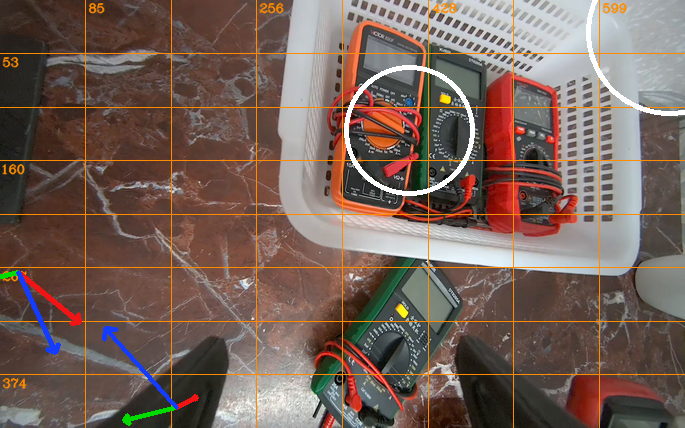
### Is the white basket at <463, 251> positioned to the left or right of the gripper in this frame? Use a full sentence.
From the hand's current position, the white basket at <463, 251> is to the right.

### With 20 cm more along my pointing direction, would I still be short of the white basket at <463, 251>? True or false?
false

